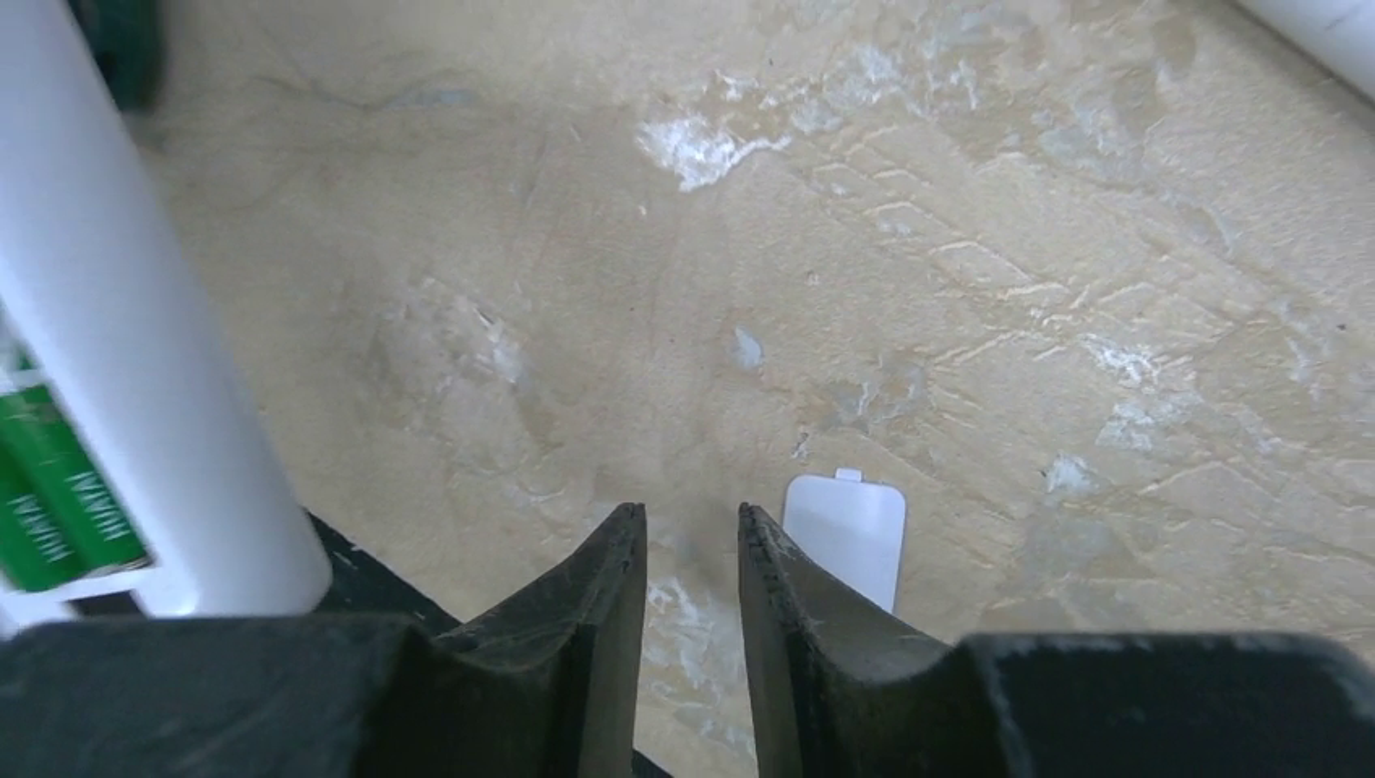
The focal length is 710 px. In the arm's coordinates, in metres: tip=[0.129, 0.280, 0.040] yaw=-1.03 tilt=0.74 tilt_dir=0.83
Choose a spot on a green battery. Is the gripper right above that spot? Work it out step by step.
Green battery: at (41, 438)
Spot straight below the gripper: (719, 493)
Offset right in the picture ≈ -0.065 m
Offset up in the picture ≈ 0.028 m
Picture right, in the arm's axes = (cos(yaw), sin(yaw)) = (cos(-1.03), sin(-1.03)) = (0.515, -0.857)
Picture up, in the arm's axes = (-sin(yaw), cos(yaw)) = (0.857, 0.515)
Move = offset right * picture right + offset up * picture up = -0.065 * (0.515, -0.857) + 0.028 * (0.857, 0.515) = (-0.009, 0.070) m
New position = tip + move = (0.129, 0.280) + (-0.009, 0.070) = (0.120, 0.350) m
Distance to move = sqrt((-0.009)^2 + 0.070^2) = 0.071 m
Lined up (within 0.02 m)? 0.071 >= 0.02, so no
